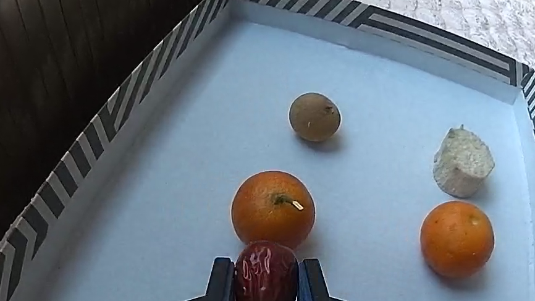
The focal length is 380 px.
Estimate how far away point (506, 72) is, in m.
0.219
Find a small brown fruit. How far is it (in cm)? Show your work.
Location: (315, 118)
Edge pixels: (296, 99), (332, 135)
Apparent span = sqrt((332 - 296)**2 + (135 - 99)**2) = 51 px
Real span ~ 2.5 cm
Depth = focal length * real span / apparent span = 380 * 2.5 / 51 = 18.6 cm
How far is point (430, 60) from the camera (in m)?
0.235
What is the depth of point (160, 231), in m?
0.161
